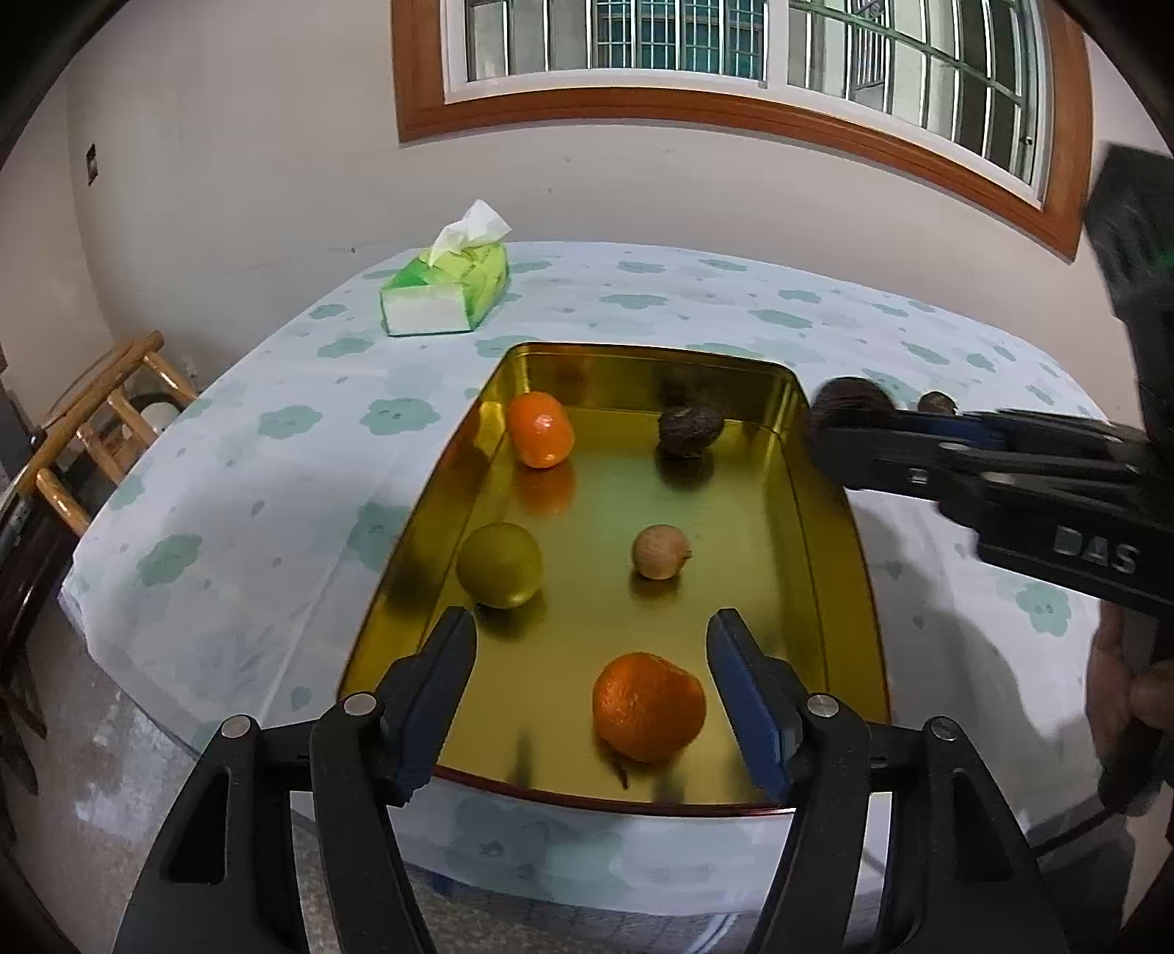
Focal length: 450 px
Prompt: Compute the depth of the large orange in camera coordinates.
Response: 0.129m

Prompt: Ignore everything else; how wide is the small tan fruit near column 660, row 551?
Response: 0.026m

Prompt: Not the length, the width: how wide is the tangerine?
Response: 0.033m

Prompt: For my lab report, what is the width of the green fruit near column 499, row 564?
Response: 0.036m

Prompt: Which of the gold tin tray and the dark wrinkled fruit near column 690, row 430 is at the greater distance from the camera?
Response: the dark wrinkled fruit

Prompt: How much distance separates the camera from the green tissue box?
Response: 0.365m

Prompt: how far away is the green fruit near column 499, row 564 from the camera in this shot
Response: 0.176m

